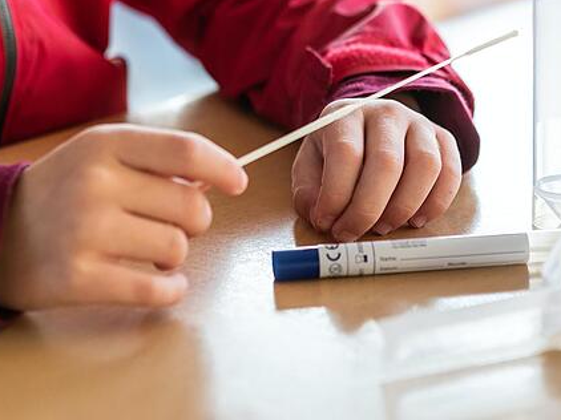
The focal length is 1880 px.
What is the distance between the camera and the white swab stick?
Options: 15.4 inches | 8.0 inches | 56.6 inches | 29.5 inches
29.5 inches
